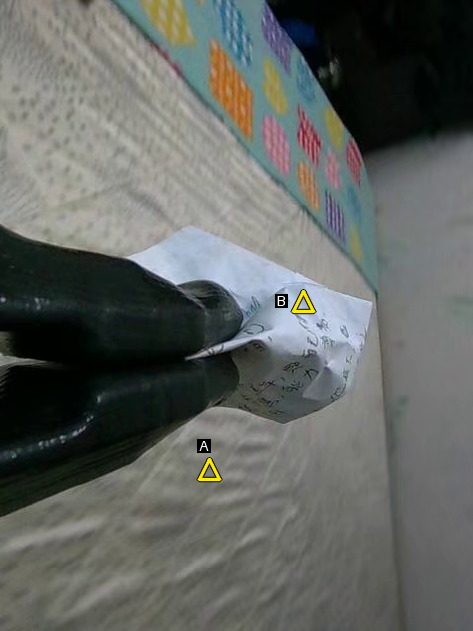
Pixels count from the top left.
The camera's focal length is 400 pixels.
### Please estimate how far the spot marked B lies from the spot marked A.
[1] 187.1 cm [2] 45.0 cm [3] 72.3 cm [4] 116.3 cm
2

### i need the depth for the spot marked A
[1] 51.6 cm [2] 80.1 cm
1

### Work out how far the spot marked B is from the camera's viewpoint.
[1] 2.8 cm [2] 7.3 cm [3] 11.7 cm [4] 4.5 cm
3

